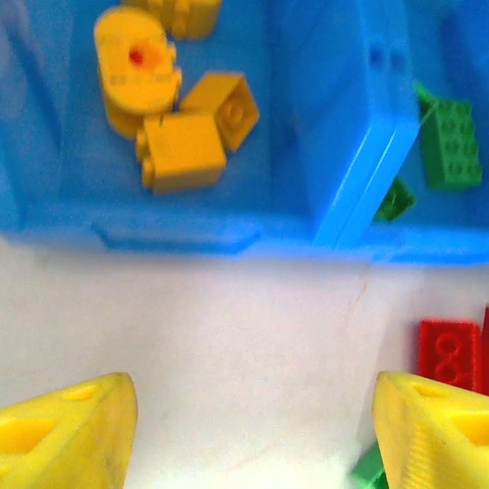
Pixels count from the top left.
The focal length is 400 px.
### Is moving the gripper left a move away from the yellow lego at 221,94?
No

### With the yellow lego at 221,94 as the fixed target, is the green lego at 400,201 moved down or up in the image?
Up

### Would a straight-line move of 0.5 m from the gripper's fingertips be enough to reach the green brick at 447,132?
Yes

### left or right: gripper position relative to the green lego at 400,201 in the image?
Left

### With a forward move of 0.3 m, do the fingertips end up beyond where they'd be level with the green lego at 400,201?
Yes

